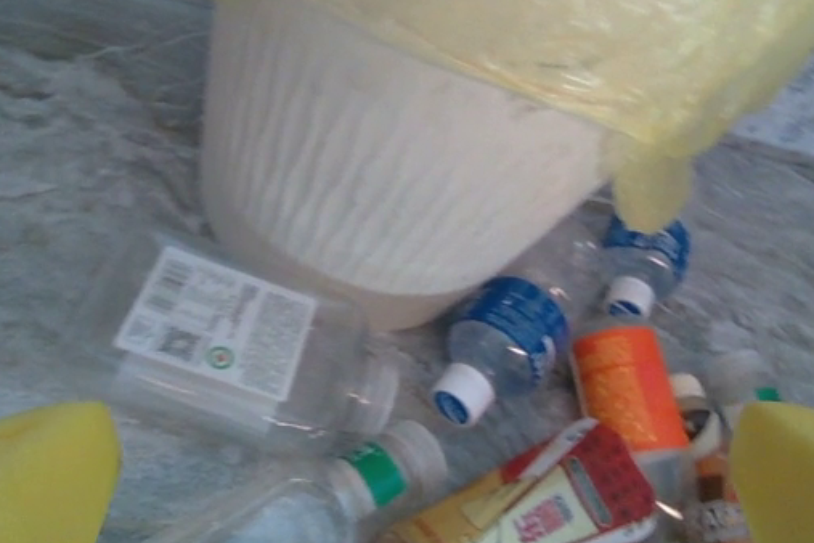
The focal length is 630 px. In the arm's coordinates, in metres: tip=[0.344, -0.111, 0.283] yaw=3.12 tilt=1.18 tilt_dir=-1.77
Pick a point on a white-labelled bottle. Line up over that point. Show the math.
White-labelled bottle: at (272, 365)
Where the gripper would land: below the image
Gap right in the image ≈ 0.007 m
Gap up in the image ≈ 0.106 m
Image right, in the arm's axes = (cos(yaw), sin(yaw)) = (cos(3.12), sin(3.12)) = (-1.000, 0.022)
Image up, in the arm's axes = (-sin(yaw), cos(yaw)) = (-0.022, -1.000)
Move = gap right × image right + gap up × image up = 0.007 × (-1.000, 0.022) + 0.106 × (-0.022, -1.000) = (-0.009, -0.106) m
Goal = tip + move = (0.344, -0.111) + (-0.009, -0.106) = (0.335, -0.217) m
Length of the move = √((-0.009)² + (-0.106)²) = 0.106 m
Lined up already (within 0.02 m)? 0.106 ≥ 0.02, so no
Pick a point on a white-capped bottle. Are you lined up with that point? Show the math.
White-capped bottle: at (511, 330)
Where the gripper would land: below the image
Gap right in the image ≈ 0.138 m
Gap up in the image ≈ 0.146 m
Image right, in the arm's axes = (cos(yaw), sin(yaw)) = (cos(3.12), sin(3.12)) = (-1.000, 0.022)
Image up, in the arm's axes = (-sin(yaw), cos(yaw)) = (-0.022, -1.000)
Move = gap right × image right + gap up × image up = 0.138 × (-1.000, 0.022) + 0.146 × (-0.022, -1.000) = (-0.141, -0.143) m
Goal = tip + move = (0.344, -0.111) + (-0.141, -0.143) = (0.203, -0.254) m
Length of the move = √((-0.141)² + (-0.143)²) = 0.201 m
Lined up (within 0.02 m)? 0.201 ≥ 0.02, so no
